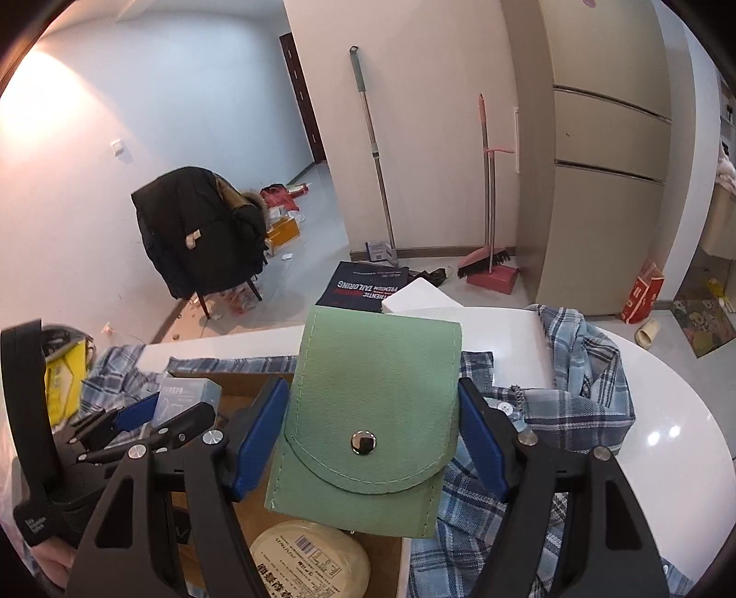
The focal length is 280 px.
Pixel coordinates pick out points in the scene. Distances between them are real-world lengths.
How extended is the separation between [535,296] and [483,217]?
49.9cm

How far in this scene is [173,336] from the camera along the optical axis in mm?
1556

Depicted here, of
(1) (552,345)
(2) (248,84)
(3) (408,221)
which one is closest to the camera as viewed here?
(1) (552,345)

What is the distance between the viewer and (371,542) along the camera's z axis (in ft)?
0.465

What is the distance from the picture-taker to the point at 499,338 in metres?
0.250

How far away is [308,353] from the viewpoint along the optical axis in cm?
11.7

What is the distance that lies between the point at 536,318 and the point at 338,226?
2.021 meters

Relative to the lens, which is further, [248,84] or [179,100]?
[248,84]

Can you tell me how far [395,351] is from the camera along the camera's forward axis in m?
0.113

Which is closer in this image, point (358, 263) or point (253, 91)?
point (358, 263)

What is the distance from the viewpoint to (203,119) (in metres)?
1.734

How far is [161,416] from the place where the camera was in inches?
6.65

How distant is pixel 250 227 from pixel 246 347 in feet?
3.442

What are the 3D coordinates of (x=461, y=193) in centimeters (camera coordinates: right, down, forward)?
(46.4, -55.7, 125.0)

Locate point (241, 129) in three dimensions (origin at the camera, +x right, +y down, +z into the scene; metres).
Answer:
(-1.271, -1.798, 2.246)

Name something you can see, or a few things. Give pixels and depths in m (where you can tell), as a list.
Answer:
- white round table [667,414]
- round cream tin [313,559]
- green snap pouch [368,423]: 0.100 m
- yellow bag [65,382]

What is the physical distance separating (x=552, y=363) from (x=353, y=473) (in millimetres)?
207

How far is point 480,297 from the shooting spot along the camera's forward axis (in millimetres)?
1268
